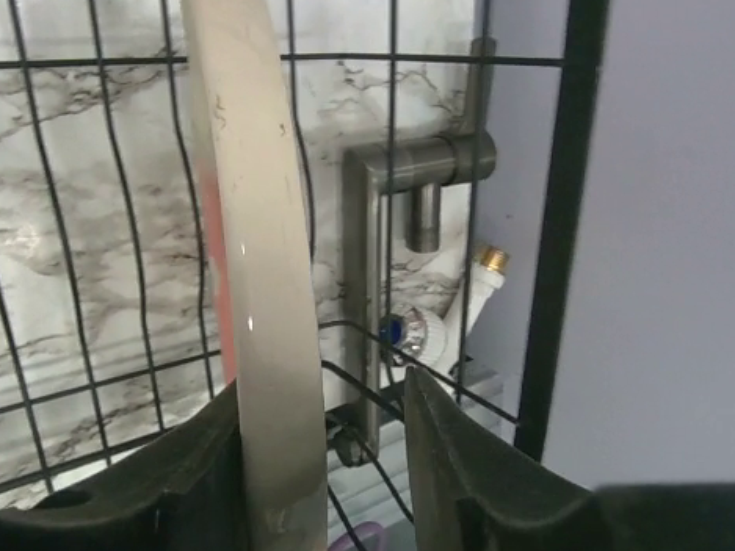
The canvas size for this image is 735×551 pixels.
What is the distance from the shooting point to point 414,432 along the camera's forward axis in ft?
0.38

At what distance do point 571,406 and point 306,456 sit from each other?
0.33m

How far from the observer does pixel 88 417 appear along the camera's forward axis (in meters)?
0.29

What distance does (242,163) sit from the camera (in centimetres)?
9.9

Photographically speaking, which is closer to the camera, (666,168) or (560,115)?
(560,115)

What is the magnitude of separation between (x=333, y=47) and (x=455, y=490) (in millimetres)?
270

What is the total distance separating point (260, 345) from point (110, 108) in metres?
0.20

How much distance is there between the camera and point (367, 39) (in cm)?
31.4

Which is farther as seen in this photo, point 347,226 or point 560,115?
point 347,226

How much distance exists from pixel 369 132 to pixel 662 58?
0.14 m

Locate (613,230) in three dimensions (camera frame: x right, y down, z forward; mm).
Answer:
(133, -24, 335)

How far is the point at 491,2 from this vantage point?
35.1cm

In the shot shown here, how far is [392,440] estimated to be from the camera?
0.41 meters

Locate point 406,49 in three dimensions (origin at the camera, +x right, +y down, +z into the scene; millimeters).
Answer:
(21, -119, 328)

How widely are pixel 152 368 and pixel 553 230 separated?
20.3 centimetres

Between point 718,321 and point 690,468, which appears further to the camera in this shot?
point 690,468

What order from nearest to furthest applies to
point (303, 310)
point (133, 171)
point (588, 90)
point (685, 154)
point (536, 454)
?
point (303, 310)
point (588, 90)
point (536, 454)
point (133, 171)
point (685, 154)

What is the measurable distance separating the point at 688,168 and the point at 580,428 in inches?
7.11

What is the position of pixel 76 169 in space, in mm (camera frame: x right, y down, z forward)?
(-122, -44, 257)

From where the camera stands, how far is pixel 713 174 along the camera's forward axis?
0.28 m

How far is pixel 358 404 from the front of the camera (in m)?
0.37

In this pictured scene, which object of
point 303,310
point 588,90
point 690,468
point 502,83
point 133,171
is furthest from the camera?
point 502,83

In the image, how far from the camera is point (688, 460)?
0.33 meters
